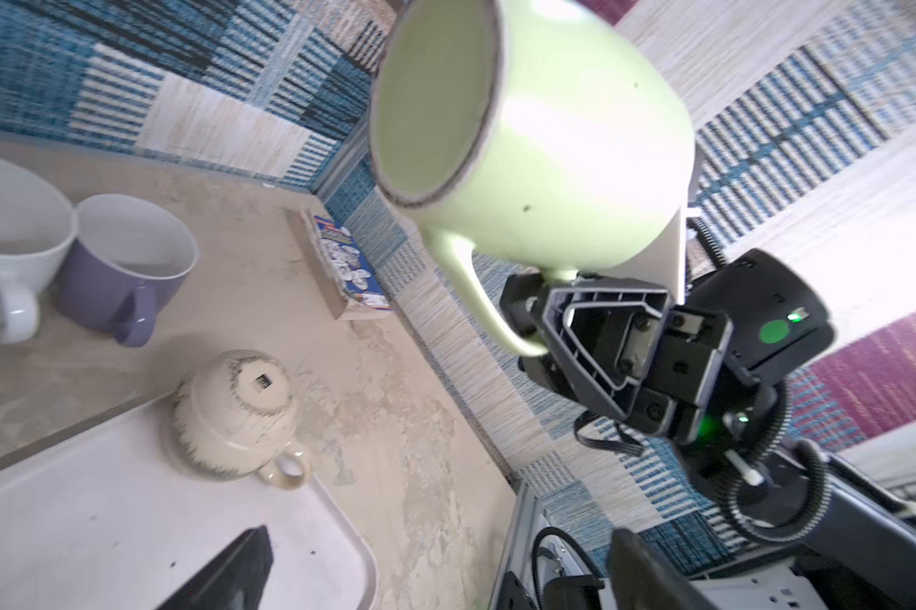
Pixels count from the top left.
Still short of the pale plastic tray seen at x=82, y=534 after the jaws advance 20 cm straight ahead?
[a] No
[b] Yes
[a]
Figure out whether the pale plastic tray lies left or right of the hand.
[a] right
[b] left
[b]
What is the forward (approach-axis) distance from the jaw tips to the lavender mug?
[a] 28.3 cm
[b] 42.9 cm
[a]
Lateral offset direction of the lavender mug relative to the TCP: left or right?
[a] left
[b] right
[a]
